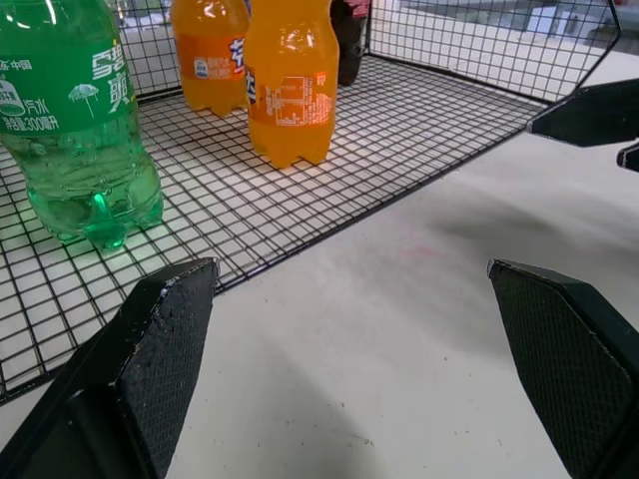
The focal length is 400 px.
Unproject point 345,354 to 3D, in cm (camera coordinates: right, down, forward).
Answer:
(1.1, 4.7, 16.2)

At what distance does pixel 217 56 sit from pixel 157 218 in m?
0.163

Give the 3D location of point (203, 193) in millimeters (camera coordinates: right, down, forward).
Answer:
(-76, -31, 259)

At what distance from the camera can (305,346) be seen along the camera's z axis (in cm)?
16.5

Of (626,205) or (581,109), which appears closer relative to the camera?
(581,109)

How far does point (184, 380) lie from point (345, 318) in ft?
0.346

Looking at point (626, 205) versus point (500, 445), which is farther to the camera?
point (626, 205)

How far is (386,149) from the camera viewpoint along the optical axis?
0.313m

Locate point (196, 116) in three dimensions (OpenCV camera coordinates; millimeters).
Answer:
(-111, -113, 357)

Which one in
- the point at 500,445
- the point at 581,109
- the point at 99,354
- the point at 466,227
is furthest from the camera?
the point at 466,227

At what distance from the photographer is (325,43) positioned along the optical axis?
24.2 cm

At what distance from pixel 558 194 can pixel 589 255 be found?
0.066 meters

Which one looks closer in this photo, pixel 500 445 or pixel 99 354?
pixel 99 354

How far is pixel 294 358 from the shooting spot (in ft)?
0.525

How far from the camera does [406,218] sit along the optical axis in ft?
0.782

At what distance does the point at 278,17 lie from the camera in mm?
230

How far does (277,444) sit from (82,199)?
0.478 feet

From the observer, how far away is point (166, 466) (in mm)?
70

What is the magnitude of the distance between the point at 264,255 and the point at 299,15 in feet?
0.470

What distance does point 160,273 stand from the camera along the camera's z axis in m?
0.083

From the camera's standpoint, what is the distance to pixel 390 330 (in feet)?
0.566

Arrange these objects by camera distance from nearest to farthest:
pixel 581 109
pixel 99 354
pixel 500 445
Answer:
pixel 99 354
pixel 500 445
pixel 581 109
